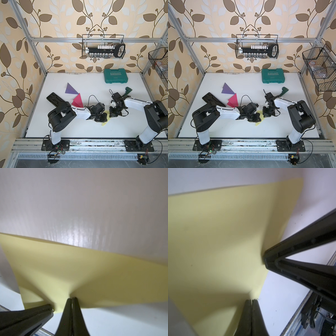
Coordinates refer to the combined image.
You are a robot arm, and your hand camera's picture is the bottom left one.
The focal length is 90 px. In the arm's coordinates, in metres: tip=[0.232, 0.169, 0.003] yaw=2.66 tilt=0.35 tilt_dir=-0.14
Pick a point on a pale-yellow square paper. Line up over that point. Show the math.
Pale-yellow square paper: at (94, 272)
Spot straight below the gripper: (71, 303)
Error right in the image ≈ 0.017 m
Error up in the image ≈ 0.047 m
Image right, in the arm's axes = (cos(yaw), sin(yaw)) = (cos(2.66), sin(2.66)) = (-0.886, 0.463)
Image up, in the arm's axes = (-sin(yaw), cos(yaw)) = (-0.463, -0.886)
Move = error right * image right + error up * image up = 0.017 * (-0.886, 0.463) + 0.047 * (-0.463, -0.886) = (-0.037, -0.034) m
Goal = tip + move = (0.232, 0.169) + (-0.037, -0.034) = (0.195, 0.135) m
Distance to move = sqrt((-0.037)^2 + (-0.034)^2) = 0.050 m
Lined up already (within 0.02 m)? 0.050 >= 0.02, so no
